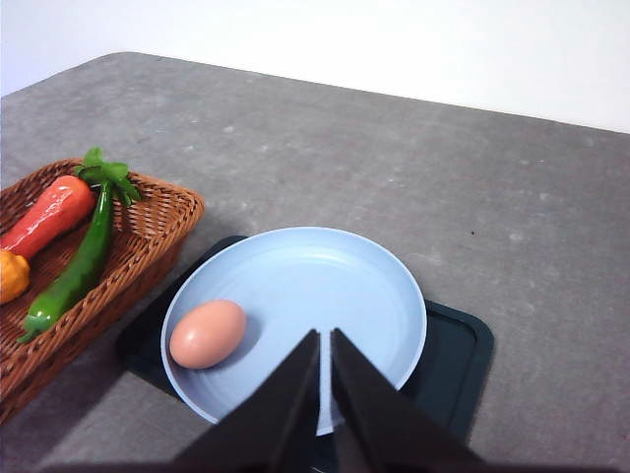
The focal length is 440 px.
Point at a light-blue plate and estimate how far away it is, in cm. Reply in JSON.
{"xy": [298, 280], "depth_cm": 39.4}
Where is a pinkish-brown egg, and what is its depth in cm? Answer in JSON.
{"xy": [211, 330], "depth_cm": 31.3}
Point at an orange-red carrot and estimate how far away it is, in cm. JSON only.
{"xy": [69, 199], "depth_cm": 41.4}
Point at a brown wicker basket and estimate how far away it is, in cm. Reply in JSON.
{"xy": [160, 236], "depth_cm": 36.5}
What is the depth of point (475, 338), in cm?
34.9
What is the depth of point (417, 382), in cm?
32.3
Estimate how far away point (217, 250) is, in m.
0.436
